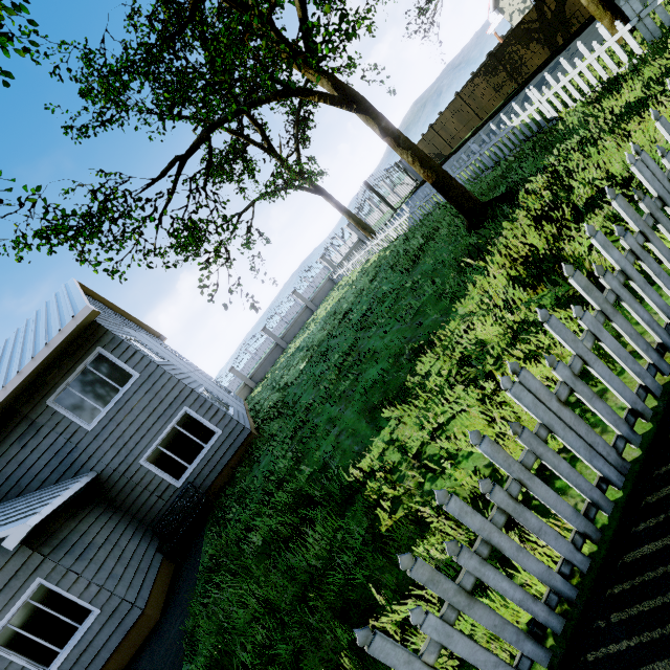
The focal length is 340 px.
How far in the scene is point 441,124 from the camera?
2262 centimetres

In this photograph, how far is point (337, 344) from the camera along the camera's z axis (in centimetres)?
1081

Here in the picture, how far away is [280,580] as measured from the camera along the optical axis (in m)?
4.20

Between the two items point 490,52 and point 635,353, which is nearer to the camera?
point 635,353

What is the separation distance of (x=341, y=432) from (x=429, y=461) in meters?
2.41

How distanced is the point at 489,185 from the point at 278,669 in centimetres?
1043

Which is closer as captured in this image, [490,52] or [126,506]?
[126,506]

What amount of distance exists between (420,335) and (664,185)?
145 inches

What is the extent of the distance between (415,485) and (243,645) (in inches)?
121

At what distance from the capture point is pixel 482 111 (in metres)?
20.4

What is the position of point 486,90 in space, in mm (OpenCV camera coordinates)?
(8735, -14115, 19344)

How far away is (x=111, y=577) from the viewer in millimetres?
7297

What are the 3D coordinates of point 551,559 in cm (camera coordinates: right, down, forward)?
(140, 146, 218)

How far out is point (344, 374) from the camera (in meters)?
7.66

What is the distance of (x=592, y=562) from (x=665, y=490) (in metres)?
0.60

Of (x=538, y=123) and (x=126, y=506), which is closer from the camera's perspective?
(x=538, y=123)

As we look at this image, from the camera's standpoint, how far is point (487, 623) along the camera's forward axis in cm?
178

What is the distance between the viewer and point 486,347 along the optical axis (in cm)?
418

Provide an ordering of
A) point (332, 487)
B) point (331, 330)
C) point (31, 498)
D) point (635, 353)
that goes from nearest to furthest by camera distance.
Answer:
point (635, 353) < point (332, 487) < point (31, 498) < point (331, 330)

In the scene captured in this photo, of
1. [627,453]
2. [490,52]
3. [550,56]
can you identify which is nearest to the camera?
[627,453]

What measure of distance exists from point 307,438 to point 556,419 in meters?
5.42

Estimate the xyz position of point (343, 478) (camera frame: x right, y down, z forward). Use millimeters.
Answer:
(129, 2080, 4840)

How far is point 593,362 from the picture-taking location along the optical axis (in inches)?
84.6
